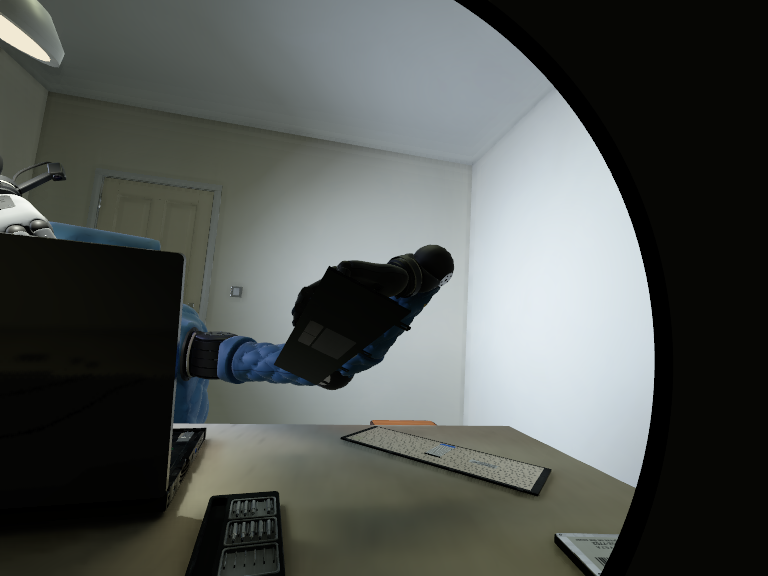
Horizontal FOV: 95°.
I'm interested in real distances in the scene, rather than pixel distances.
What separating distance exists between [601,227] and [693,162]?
214.4 centimetres

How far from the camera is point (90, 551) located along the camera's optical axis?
30.9cm

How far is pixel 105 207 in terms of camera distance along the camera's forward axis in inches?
106.07

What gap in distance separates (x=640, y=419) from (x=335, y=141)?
2913 mm

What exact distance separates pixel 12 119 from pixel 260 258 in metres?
1.827

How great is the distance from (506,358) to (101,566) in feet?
8.368

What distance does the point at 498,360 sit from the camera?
2.667 m

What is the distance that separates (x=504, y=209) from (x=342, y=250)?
136.6cm

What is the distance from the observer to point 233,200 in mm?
2904

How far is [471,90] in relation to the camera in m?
2.382

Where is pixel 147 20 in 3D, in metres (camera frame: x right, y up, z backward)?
(-1.328, 1.502, -1.987)

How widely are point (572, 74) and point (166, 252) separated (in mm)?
389

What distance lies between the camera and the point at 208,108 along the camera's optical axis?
2.777 metres

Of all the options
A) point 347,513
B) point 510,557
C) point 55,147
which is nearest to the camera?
point 510,557

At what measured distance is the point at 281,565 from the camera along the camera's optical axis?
0.284 meters

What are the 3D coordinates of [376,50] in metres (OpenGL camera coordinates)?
(-0.044, 1.406, -2.094)

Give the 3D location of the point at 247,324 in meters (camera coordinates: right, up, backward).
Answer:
(-1.091, -0.292, -2.828)

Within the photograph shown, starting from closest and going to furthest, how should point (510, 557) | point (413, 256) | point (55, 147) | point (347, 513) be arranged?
point (510, 557) → point (347, 513) → point (413, 256) → point (55, 147)

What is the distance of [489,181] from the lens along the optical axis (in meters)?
3.058

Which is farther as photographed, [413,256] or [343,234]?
[343,234]

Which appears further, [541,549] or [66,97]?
[66,97]

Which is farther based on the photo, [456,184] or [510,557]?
[456,184]

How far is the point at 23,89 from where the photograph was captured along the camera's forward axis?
8.091 feet
